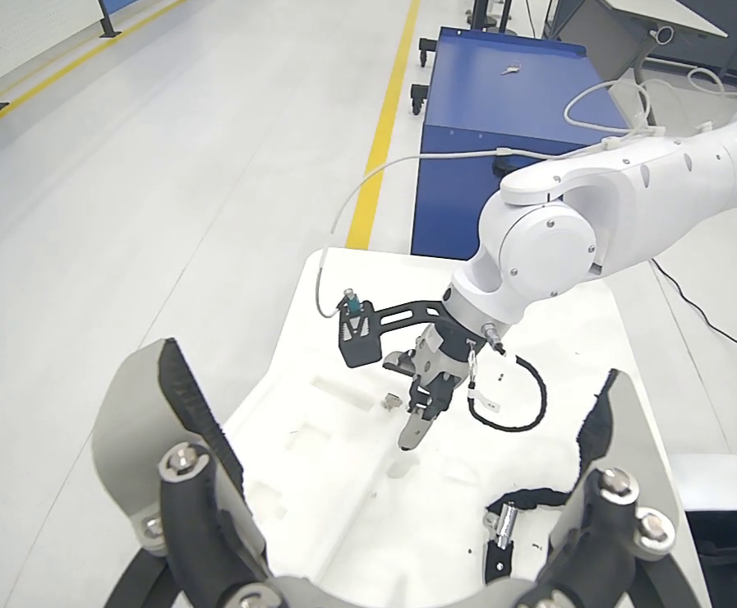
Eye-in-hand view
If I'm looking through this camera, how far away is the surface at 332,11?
approximately 408.5 cm
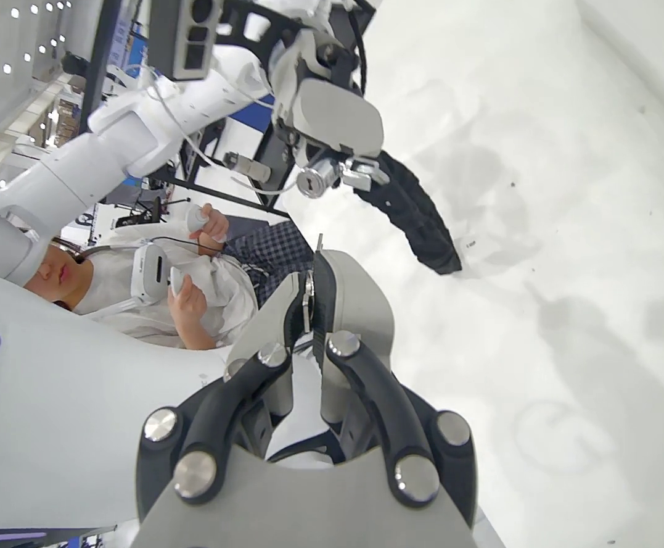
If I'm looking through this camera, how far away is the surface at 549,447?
approximately 30.2 cm
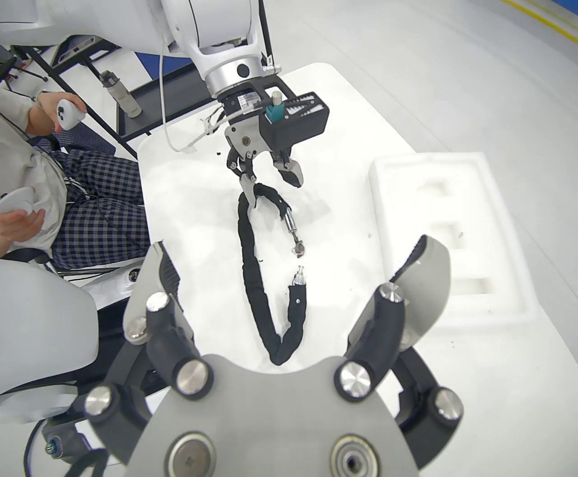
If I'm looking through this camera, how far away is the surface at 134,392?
approximately 7.1 cm
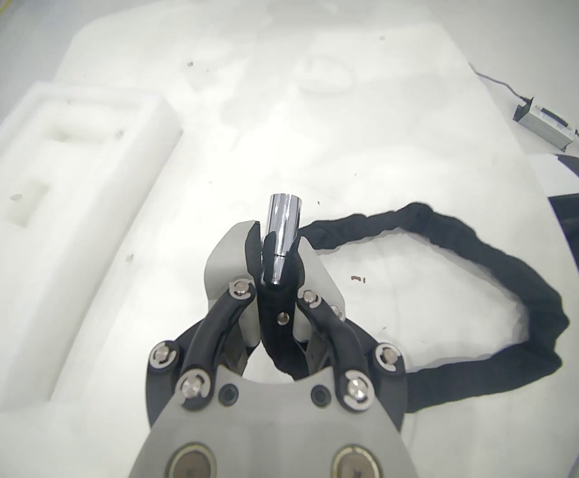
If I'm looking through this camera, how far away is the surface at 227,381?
approximately 6.1 cm
